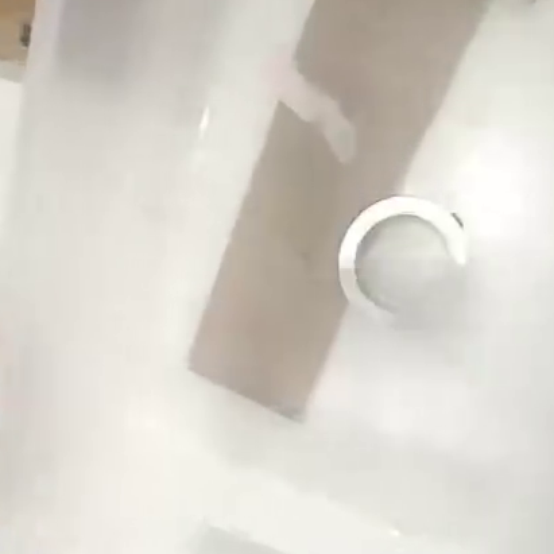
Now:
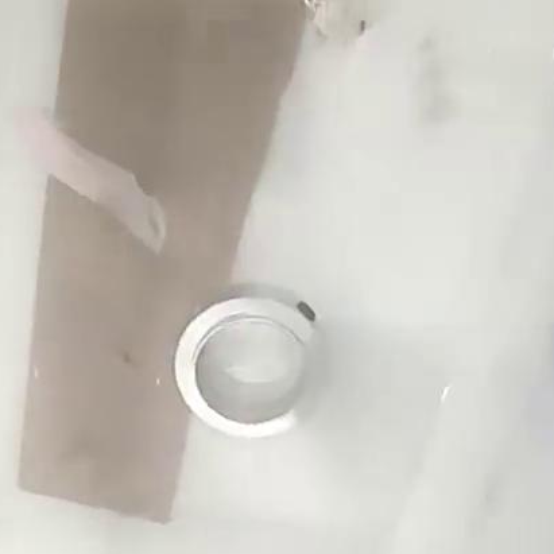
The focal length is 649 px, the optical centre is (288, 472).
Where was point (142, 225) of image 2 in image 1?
[339, 143]
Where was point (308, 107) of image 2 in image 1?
[484, 58]
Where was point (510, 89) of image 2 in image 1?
out of view
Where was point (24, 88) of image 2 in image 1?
[278, 35]
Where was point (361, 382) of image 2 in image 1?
[497, 298]
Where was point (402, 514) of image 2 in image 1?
[517, 443]
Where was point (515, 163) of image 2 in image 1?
out of view
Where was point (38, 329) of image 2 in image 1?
[239, 223]
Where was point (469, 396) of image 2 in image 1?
out of view
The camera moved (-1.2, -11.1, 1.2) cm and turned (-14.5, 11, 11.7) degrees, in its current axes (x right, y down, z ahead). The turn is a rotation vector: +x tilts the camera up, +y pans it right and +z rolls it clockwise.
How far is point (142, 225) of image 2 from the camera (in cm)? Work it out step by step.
In image 1: (339, 143)
Lens distortion: small
With the camera's turn undone = (339, 143) rotated by (14.5, -11, -11.7) degrees = (111, -97)
Shift in y = -97 - 225 = -322 px
Pixels from centre = -97 - 472 = -569 px
Depth = (focal length * move down - pixels from centre * move ahead) / shift = (649 * (-11.1) - (-569) * 1.2) / (-322) = (-7203.9 - (-682.8)) / (-322) = -6521.1 / (-322) = 20.3 cm
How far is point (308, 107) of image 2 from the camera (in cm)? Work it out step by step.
In image 1: (484, 58)
Lens distortion: too large to triangulate
Estimated depth ≈ 18.1 cm
